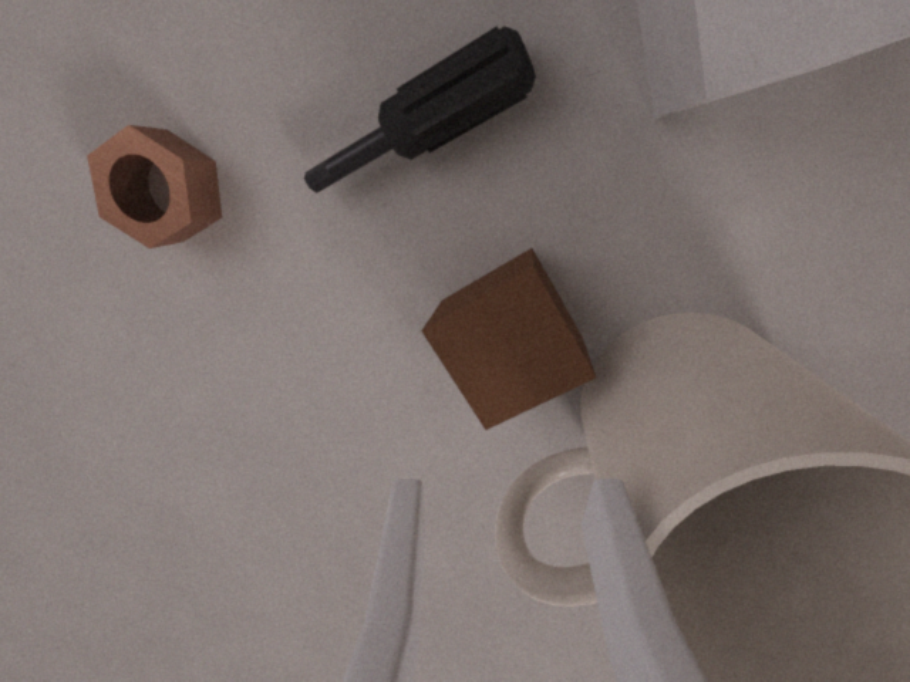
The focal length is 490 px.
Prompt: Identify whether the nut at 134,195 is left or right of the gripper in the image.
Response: Left.

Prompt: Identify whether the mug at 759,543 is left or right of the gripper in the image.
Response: Right.

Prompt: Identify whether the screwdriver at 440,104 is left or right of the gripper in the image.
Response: Left.

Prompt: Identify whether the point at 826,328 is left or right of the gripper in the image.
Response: Right.

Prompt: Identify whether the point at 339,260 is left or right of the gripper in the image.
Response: Left.

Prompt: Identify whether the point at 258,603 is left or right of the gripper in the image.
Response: Left.

